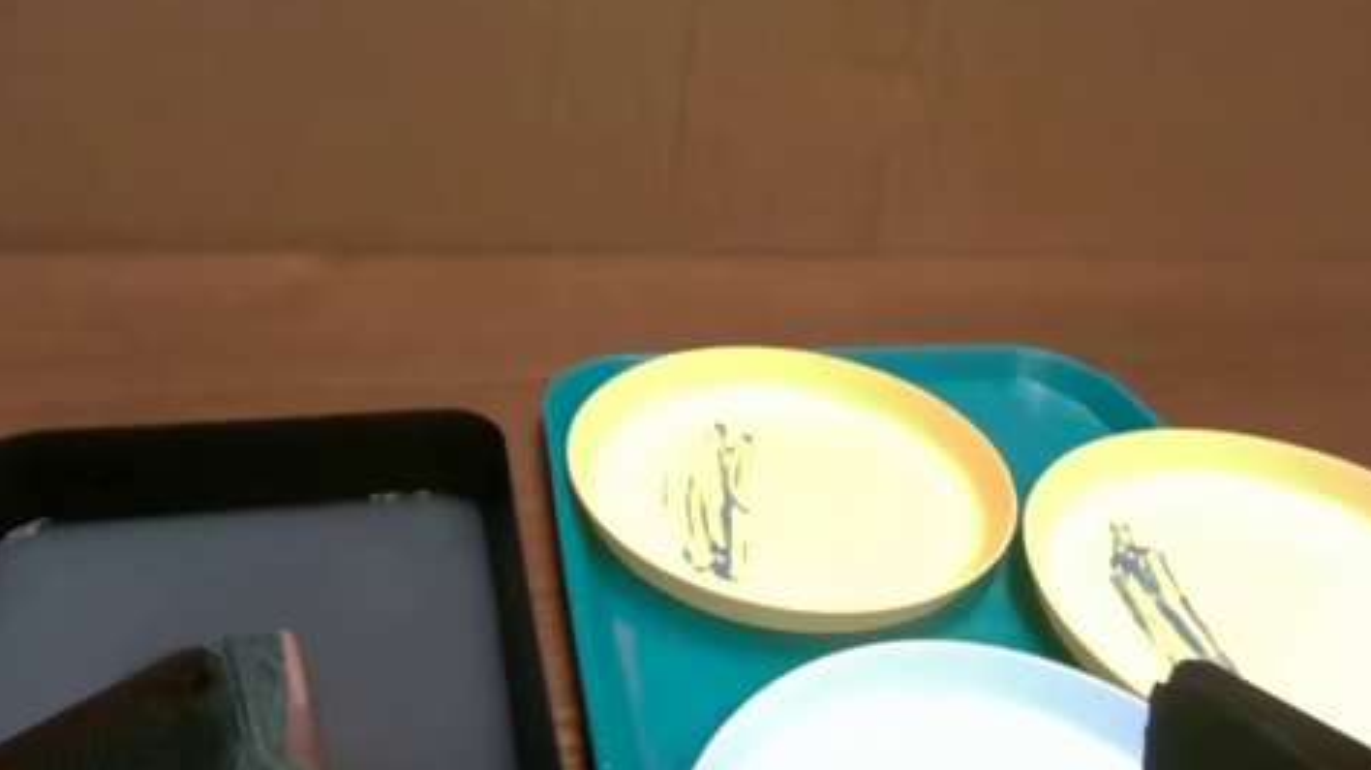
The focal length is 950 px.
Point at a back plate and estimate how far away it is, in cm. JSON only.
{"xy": [776, 483], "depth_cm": 41.2}
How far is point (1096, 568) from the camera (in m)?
0.375
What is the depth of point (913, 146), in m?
0.650
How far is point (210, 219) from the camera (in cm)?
57.2
